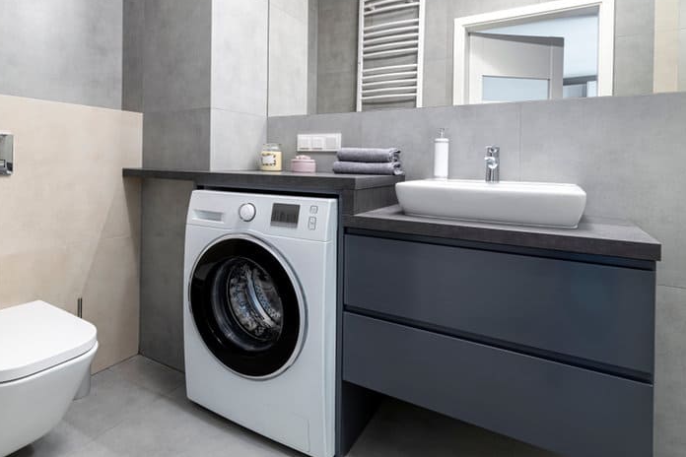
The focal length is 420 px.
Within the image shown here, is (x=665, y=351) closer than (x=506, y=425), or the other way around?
(x=506, y=425)

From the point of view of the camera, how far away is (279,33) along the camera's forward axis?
2144 millimetres

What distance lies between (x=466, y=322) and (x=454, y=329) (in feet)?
0.14

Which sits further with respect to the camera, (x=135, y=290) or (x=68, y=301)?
(x=135, y=290)

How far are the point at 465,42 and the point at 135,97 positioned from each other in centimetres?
161

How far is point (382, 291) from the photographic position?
1349 millimetres

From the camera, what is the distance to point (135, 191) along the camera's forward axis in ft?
6.96

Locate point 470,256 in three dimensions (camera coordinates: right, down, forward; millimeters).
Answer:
(349, 77, 1214)

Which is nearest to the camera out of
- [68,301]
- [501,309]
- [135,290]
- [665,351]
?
[501,309]

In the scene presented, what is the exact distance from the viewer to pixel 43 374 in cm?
117

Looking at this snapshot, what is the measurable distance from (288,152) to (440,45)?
2.79 ft

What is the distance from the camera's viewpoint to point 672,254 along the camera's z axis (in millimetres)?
1448

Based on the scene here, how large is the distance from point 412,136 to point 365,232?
0.62 metres

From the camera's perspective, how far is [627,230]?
1198 mm

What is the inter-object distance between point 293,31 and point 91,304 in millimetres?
1686

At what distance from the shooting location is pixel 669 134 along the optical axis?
1.42 meters

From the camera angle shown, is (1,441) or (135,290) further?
(135,290)

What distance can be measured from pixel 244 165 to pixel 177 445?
1.25 m

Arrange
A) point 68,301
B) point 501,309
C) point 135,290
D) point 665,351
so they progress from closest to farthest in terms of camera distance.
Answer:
point 501,309 → point 665,351 → point 68,301 → point 135,290

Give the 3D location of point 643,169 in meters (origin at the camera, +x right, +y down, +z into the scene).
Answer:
(0.96, -0.19, 1.45)

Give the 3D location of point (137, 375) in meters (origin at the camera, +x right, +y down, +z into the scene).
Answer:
(-1.01, 0.72, 2.01)

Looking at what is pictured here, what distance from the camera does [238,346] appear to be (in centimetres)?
160

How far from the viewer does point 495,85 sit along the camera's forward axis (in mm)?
1652
